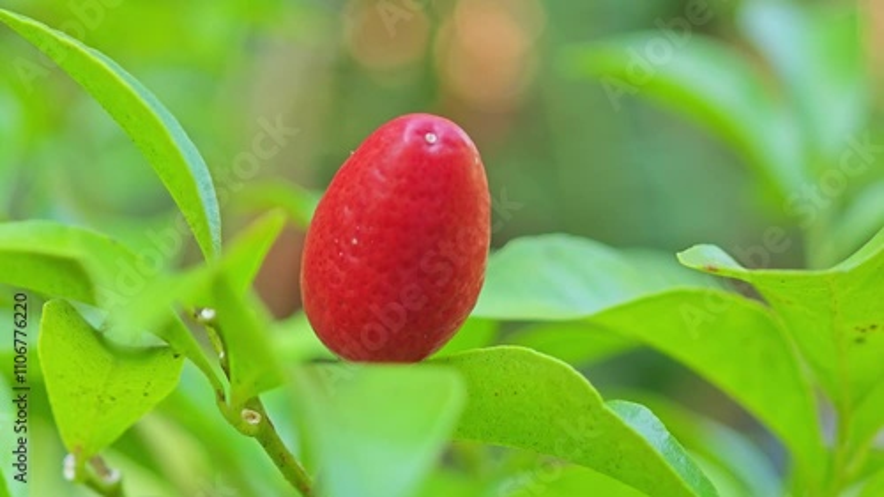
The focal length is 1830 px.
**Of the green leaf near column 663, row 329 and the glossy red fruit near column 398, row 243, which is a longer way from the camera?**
The more distant is the green leaf.

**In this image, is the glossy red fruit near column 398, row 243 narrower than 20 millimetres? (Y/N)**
Y

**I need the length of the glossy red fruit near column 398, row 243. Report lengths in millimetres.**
close to 14 millimetres

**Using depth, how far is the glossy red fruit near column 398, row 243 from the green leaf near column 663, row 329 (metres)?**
approx 0.031 metres

